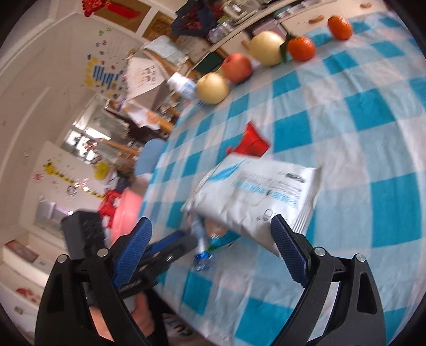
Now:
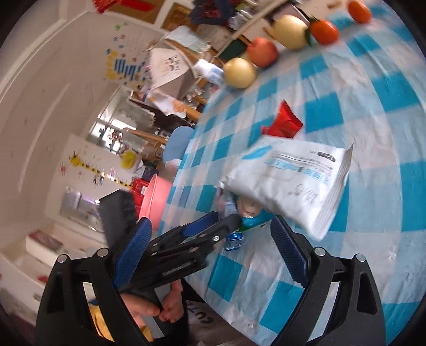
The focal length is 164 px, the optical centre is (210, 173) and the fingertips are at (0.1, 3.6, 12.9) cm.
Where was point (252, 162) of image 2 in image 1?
[219, 184]
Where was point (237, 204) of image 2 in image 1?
[205, 224]
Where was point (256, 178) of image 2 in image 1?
[223, 202]
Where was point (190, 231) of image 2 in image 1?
[156, 248]
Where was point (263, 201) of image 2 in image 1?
[230, 225]
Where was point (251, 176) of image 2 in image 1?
[218, 198]
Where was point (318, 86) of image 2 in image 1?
[289, 105]
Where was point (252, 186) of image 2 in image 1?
[219, 209]
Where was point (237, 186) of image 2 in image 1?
[203, 208]
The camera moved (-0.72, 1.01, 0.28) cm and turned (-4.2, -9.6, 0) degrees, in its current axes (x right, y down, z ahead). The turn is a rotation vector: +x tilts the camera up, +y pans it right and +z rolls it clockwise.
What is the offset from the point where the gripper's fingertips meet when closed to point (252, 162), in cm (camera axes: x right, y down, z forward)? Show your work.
In image 1: (219, 184)
Lens distortion: small
With the camera's turn undone = (219, 184) rotated by (4.2, 9.6, 0) degrees = (247, 172)
Shift in y = 172 − 162 = 10 px
Pixels from centre = 172 − 173 = -1 px
Depth = (focal length × move down − pixels from centre × move ahead) / shift = (164 × 1.01 − (-1) × 0.28) / 10 = (165.64 − (-0.28)) / 10 = 165.92 / 10 = 16.6 cm
Right of the camera ≈ 4.4 cm
Down from the camera ≈ -1.2 cm
From the fingertips = (right, down, depth) − fingertips = (4.4, -1.2, 16.6) − (0.1, 3.6, 12.9) = (4.3, -4.8, 3.7) cm
If I closed now, would that point be between the fingertips? no
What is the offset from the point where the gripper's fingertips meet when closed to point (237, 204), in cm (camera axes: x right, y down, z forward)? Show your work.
In image 1: (205, 224)
Lens distortion: small
With the camera's turn undone = (205, 224) rotated by (4.2, 9.6, 0) degrees = (232, 211)
Shift in y = 211 − 204 = 7 px, too small to triangulate
Depth ≈ 18.1 cm
Right of the camera = (x − centre x) × depth / focal length = (237 − 210) × 18.1 / 164 = 3.0 cm
Down from the camera = (y − centre y) × depth / focal length = (204 − 173) × 18.1 / 164 = 3.4 cm
From the fingertips = (right, down, depth) − fingertips = (3.0, 3.4, 18.1) − (0.1, 3.6, 12.9) = (2.9, -0.2, 5.2) cm
If I closed now, would that point be between the fingertips? no
